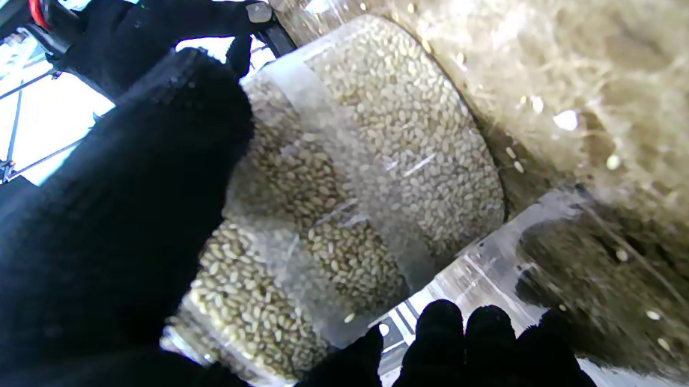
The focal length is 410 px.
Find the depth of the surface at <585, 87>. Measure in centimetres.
5.9
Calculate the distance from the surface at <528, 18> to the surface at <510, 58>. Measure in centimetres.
1.1
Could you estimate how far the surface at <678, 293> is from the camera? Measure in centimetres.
6.6
